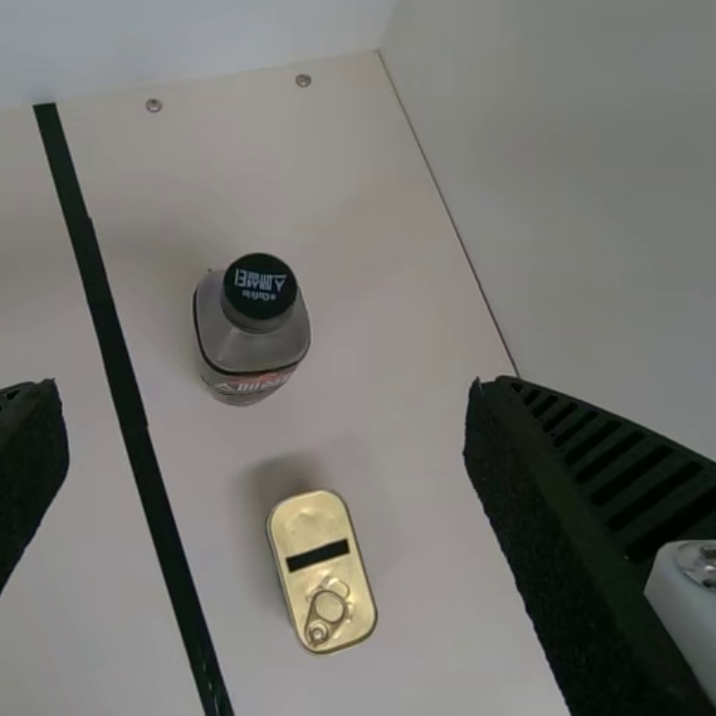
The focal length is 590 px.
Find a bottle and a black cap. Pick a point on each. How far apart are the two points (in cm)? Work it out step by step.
Bottle: at (252, 324), depth ≈ 30.6 cm
Black cap: at (258, 279), depth ≈ 30.5 cm
Gap across the image ≈ 2.3 cm
Depth gap = 30.6 - 30.5 = 0.1 cm
Total distance = sqrt(gap across the image^2 + depth gap^2) = sqrt(2.3^2 + 0.1^2) = 2.3 cm
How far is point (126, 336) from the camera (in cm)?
45.0
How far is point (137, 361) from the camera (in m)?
0.447
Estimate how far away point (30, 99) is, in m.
0.484
